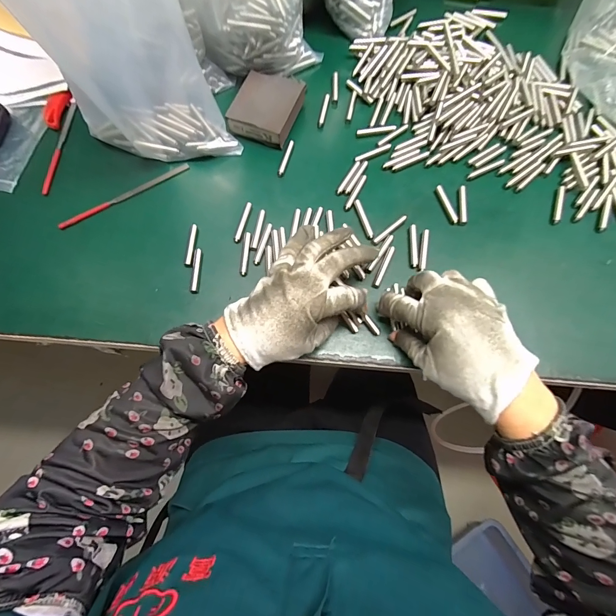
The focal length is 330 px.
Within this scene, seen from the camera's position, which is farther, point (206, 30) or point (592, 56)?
point (592, 56)

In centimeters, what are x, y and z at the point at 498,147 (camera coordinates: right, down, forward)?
(22.8, -19.2, 39.1)

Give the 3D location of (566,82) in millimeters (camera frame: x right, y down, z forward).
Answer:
(336, -292, 424)

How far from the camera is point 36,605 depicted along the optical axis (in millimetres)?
178

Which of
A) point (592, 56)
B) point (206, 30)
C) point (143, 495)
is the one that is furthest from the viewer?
point (592, 56)

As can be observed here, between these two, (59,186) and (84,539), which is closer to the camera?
(84,539)

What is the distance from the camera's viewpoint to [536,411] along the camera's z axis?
0.234 m

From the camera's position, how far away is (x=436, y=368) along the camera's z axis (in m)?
0.264

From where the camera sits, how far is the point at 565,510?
0.717 ft

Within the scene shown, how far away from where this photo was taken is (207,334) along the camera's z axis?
264 mm

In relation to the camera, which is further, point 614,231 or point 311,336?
point 614,231

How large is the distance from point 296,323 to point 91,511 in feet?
0.629

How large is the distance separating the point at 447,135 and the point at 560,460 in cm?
35.6

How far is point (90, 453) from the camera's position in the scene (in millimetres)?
229

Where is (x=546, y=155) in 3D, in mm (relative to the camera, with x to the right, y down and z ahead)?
(281, -179, 385)

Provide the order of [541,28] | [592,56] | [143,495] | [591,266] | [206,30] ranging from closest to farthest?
1. [143,495]
2. [591,266]
3. [206,30]
4. [592,56]
5. [541,28]

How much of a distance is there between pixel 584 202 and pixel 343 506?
0.413m

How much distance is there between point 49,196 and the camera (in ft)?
1.263

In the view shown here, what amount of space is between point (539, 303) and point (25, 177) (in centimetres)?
60.2

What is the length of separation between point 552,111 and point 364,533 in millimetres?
513

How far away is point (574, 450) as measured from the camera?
0.213 m

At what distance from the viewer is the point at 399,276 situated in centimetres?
34.0

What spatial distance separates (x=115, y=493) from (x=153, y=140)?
1.207 feet
